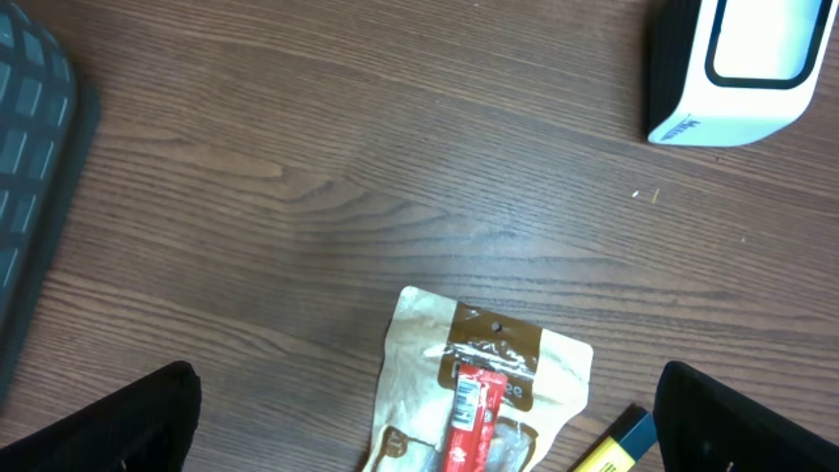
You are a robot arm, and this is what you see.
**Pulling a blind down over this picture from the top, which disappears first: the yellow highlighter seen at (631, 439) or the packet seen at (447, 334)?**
the packet

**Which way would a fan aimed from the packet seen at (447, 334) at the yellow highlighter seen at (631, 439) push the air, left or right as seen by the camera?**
right

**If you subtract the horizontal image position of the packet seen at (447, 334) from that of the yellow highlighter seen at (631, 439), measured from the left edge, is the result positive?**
yes

